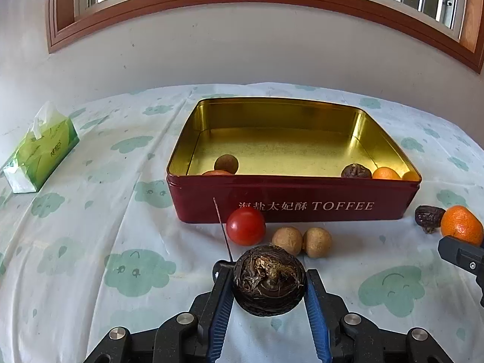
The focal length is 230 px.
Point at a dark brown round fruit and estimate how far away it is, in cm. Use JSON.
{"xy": [269, 285], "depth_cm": 10.3}
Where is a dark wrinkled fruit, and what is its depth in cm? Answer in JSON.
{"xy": [356, 171], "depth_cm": 23.2}
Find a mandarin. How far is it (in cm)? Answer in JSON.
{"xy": [386, 173], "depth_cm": 21.7}
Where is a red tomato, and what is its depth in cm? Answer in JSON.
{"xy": [246, 225], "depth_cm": 17.0}
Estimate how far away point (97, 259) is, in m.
0.16
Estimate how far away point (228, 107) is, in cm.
29.1
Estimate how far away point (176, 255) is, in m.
0.17
